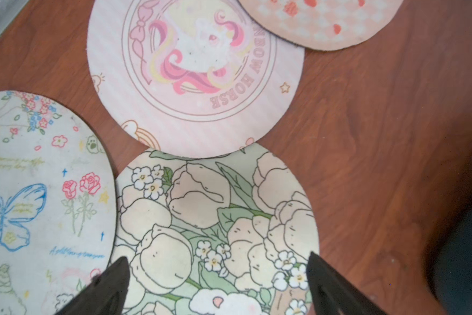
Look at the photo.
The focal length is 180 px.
claw alignment to the butterfly coaster at pixel column 30, row 201 (m; count right and up as positive)	(-0.141, +0.000)
hand lateral shift for the unicorn coaster at pixel column 194, row 68 (m; count right as positive)	-0.021
measured fingertip distance to the tulip coaster at pixel column 216, row 230 (m)	0.047
fingertip plane to the butterfly coaster at pixel column 30, row 201 (m)	0.044
